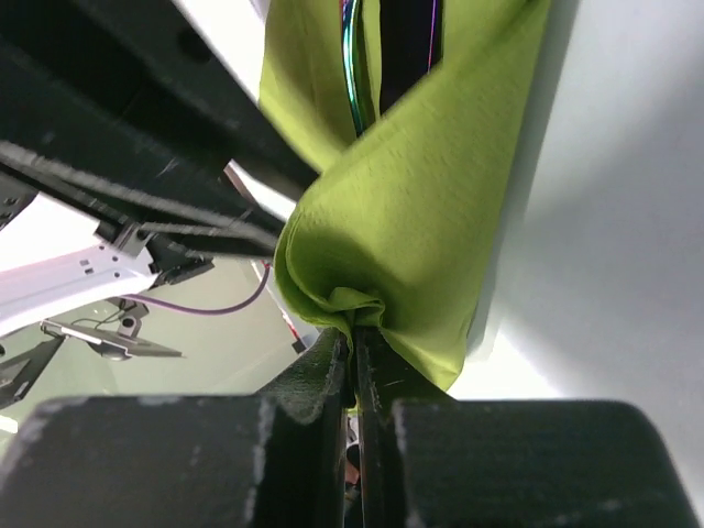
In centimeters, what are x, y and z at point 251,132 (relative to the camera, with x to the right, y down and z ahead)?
(-3.0, -3.8, 12.2)

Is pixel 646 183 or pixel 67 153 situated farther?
pixel 67 153

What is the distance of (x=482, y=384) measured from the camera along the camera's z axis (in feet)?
0.562

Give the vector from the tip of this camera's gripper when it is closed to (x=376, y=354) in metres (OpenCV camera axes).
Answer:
(0.006, 0.003, -0.050)

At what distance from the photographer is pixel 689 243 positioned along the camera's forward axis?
6.4 centimetres

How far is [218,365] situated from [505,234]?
179.8 centimetres

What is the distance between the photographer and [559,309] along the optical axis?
102 mm

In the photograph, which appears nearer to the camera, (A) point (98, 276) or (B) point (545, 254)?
(B) point (545, 254)

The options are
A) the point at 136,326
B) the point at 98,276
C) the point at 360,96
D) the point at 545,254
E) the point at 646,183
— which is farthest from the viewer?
the point at 136,326

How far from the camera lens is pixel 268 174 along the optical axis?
5.29 inches

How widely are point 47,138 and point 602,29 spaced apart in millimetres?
115

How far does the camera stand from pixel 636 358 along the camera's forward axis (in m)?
0.086

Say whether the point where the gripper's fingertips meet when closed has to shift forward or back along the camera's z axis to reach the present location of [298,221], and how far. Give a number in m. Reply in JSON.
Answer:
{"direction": "back", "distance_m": 0.041}

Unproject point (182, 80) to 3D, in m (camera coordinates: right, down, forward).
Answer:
(-0.046, -0.049, 0.112)

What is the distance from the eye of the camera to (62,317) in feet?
3.096

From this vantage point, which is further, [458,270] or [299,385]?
[458,270]

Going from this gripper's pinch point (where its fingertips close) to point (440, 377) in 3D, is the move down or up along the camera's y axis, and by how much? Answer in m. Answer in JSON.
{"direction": "down", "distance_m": 0.025}

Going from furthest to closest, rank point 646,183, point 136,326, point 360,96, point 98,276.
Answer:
point 136,326, point 98,276, point 360,96, point 646,183

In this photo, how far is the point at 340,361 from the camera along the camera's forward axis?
0.096m

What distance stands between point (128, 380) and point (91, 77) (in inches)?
70.44

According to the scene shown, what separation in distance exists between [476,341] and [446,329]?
0.100ft

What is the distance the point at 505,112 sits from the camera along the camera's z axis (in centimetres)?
7.6

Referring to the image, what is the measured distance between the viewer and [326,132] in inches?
5.50

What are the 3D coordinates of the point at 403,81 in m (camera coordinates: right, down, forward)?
(0.011, -0.044, 0.103)

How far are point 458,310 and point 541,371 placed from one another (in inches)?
1.17

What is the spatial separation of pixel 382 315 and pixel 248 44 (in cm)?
16.8

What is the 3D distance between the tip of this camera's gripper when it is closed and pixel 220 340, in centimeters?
171.1
